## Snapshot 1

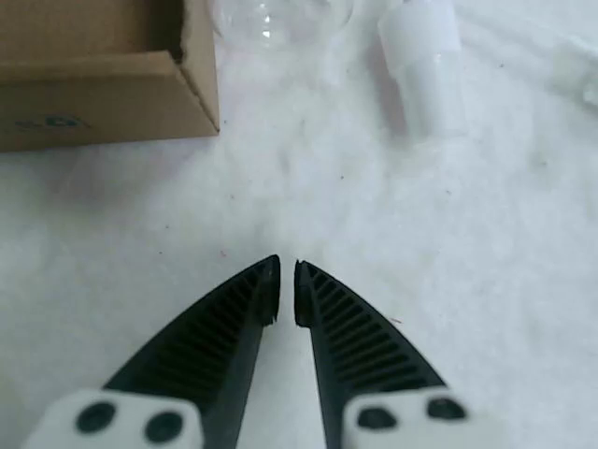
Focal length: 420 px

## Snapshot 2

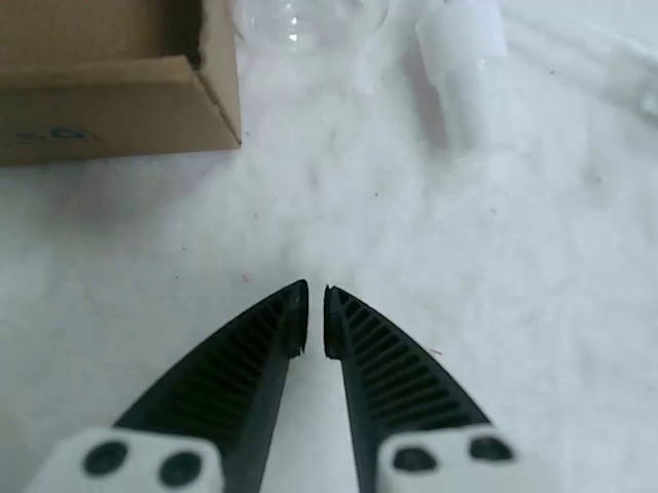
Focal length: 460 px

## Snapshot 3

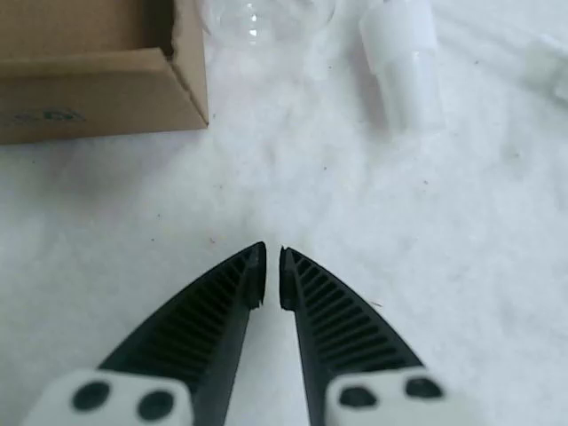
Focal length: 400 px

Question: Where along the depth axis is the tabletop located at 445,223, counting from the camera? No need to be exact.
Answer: 15 cm

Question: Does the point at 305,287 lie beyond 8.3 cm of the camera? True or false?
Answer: true

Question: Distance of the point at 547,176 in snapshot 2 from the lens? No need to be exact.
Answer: 15 cm

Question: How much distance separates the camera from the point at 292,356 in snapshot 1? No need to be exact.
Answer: 14 cm

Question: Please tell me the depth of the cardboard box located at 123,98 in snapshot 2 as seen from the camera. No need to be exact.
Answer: 10 cm

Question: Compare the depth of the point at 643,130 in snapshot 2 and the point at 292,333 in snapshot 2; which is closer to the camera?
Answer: the point at 292,333 in snapshot 2

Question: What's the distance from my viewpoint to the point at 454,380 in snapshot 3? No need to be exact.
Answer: 14 cm

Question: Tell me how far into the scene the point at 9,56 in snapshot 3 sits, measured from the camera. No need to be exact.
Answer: 14 cm

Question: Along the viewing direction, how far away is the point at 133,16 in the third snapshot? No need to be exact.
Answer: 15 cm

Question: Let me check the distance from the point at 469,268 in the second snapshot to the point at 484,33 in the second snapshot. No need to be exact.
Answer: 7 cm

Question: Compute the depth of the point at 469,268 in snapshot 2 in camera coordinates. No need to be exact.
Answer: 15 cm

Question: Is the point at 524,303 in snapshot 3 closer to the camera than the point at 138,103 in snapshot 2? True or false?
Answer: false

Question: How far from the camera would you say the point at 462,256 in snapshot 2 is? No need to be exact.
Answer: 15 cm

